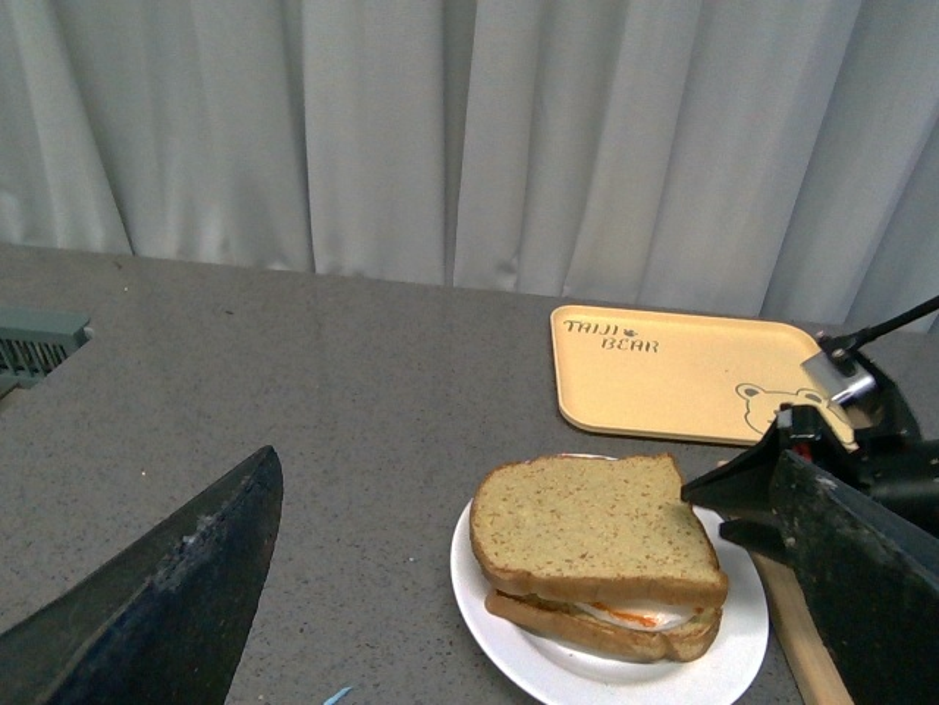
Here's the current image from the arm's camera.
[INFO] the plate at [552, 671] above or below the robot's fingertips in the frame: Below
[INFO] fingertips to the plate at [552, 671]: Right by 0.037 m, down by 0.240 m and forward by 0.115 m
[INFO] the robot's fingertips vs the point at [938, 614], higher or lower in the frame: Higher
